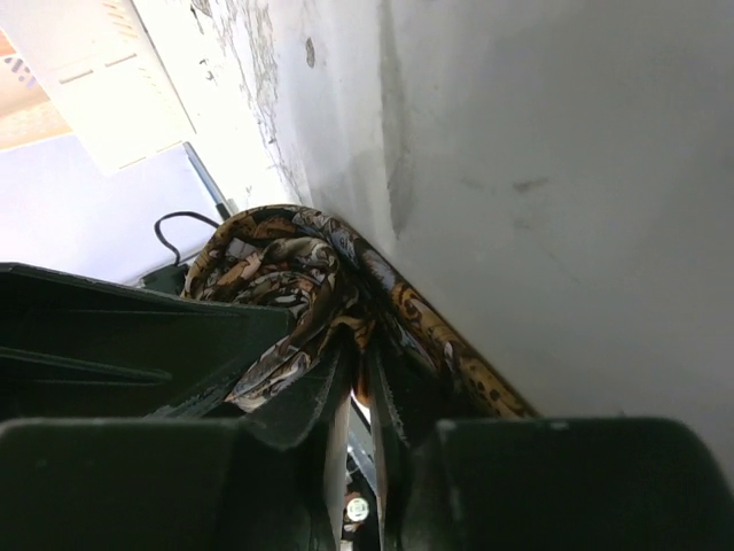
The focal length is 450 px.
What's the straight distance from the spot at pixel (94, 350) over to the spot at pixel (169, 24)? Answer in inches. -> 7.4
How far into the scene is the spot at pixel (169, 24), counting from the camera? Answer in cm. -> 22.9
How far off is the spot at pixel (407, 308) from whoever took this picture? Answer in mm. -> 103
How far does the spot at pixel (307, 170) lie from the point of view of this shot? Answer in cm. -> 13.4
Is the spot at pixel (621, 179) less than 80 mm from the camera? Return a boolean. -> true
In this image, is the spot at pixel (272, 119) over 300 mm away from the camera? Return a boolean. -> false
